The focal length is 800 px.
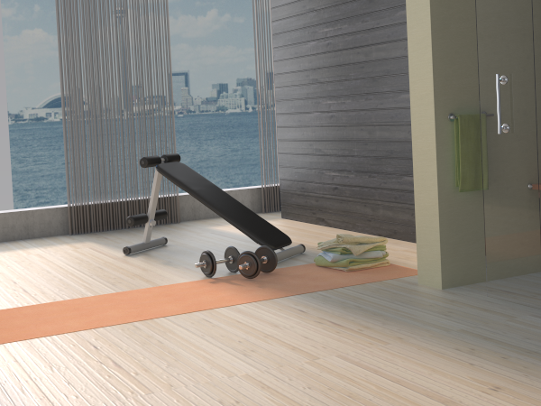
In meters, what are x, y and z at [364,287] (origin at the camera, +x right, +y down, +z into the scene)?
(0.54, 0.48, 4.72)

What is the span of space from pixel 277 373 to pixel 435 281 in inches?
66.0

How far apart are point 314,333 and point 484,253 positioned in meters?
1.42

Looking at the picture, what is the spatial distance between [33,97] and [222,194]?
1294 inches

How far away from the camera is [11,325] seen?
4.11 m

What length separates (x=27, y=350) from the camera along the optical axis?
3659 millimetres

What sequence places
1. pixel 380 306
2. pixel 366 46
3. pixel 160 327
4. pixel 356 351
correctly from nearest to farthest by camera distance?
1. pixel 356 351
2. pixel 160 327
3. pixel 380 306
4. pixel 366 46

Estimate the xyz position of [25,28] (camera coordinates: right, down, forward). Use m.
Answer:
(-11.47, -8.17, 36.27)

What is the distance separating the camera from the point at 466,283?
4.69 metres

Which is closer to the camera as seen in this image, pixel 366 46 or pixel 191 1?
pixel 366 46

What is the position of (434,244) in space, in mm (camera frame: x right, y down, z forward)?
(911, 225, 4613)

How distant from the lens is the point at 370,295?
4.52 meters

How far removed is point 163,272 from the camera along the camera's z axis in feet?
17.7

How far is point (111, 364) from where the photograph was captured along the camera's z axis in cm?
341

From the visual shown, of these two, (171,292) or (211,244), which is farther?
(211,244)

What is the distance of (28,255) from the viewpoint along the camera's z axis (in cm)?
624

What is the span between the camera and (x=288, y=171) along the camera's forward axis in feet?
25.0

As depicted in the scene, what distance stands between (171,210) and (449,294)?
3877 mm

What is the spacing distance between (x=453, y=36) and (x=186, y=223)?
388 cm

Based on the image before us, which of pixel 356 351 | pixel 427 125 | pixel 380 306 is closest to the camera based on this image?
pixel 356 351

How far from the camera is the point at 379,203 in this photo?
21.2 feet

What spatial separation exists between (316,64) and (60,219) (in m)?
2.72

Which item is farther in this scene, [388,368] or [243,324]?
[243,324]
